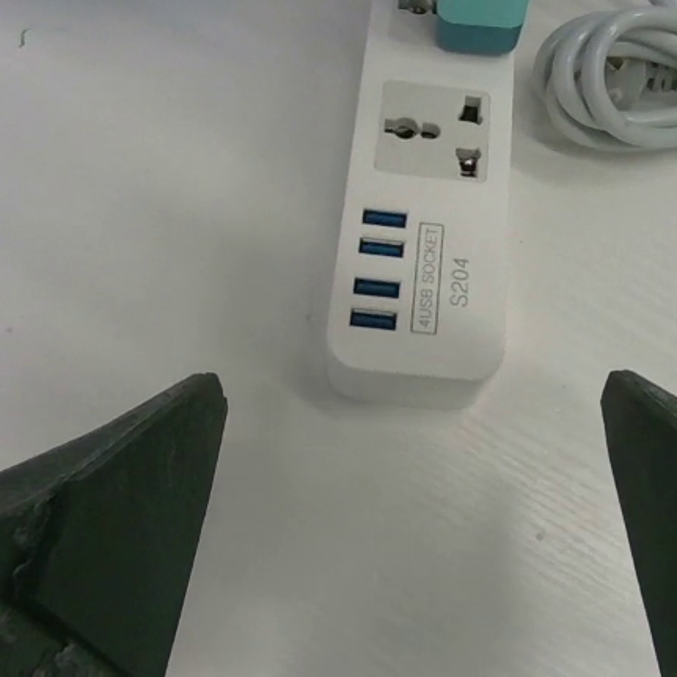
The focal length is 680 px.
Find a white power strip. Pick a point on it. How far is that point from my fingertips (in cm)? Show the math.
Where the fingertips would meet: at (413, 387), depth ≈ 14.9 cm
White power strip: at (418, 299), depth ≈ 18.7 cm
Ahead = object depth − fingertip depth = 18.7 − 14.9 = 3.8 cm
Right of the fingertips ≈ 0.1 cm
Down from the fingertips ≈ -1.9 cm
Distance = √(ahead² + right² + down²) = √(3.8² + 0.1² + (-1.9)²) = 4.2 cm
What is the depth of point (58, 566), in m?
0.081
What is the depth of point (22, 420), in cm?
19.5
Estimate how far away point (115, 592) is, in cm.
9.6
